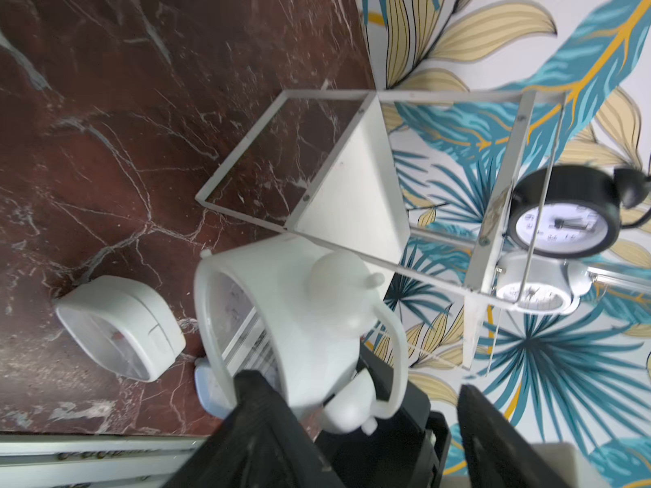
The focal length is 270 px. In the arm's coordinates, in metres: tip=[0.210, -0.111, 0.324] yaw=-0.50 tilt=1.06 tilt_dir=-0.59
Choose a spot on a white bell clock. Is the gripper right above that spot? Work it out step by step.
White bell clock: at (302, 303)
Going straight down, the gripper lands at: (300, 361)
Offset right in the picture ≈ 0.013 m
Offset up in the picture ≈ 0.014 m
Picture right, in the arm's axes = (cos(yaw), sin(yaw)) = (cos(-0.50), sin(-0.50)) = (0.878, -0.479)
Picture up, in the arm's axes = (-sin(yaw), cos(yaw)) = (0.479, 0.878)
Move = offset right × picture right + offset up × picture up = 0.013 × (0.878, -0.479) + 0.014 × (0.479, 0.878) = (0.018, 0.006) m
Target = tip + move = (0.210, -0.111) + (0.018, 0.006) = (0.228, -0.105) m
Length of the move = √(0.018² + 0.006²) = 0.019 m
Lined up (within 0.02 m)? 0.019 < 0.02, so yes
